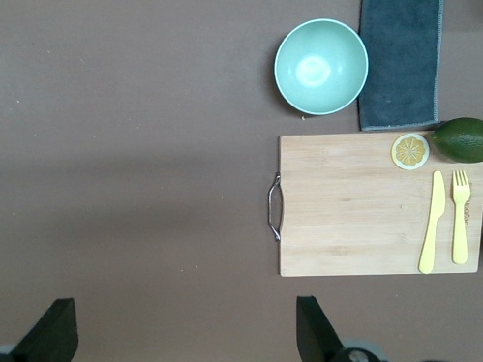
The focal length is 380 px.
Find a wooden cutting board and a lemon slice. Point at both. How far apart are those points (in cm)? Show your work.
Wooden cutting board: at (355, 209), depth ≈ 60.8 cm
Lemon slice: at (410, 148), depth ≈ 58.7 cm
Offset in the image plane ≈ 12.6 cm
Depth offset = 60.8 − 58.7 = 2.1 cm
Distance = √(offset in the image plane² + depth offset²) = √(12.6² + 2.1²) = 12.8 cm
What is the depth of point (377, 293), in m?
0.639
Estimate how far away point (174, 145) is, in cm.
60.9
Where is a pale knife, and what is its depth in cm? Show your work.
Pixel: (437, 208)
Opposite edges: (425, 273), (441, 174)
Size in the image = √((441 − 425)² + (273 − 174)²) = 100 px
Real size ≈ 16.8 cm
Depth = focal length × real size / size in the image = 380 × 16.8 / 100 = 63.8 cm
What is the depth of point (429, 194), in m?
0.601
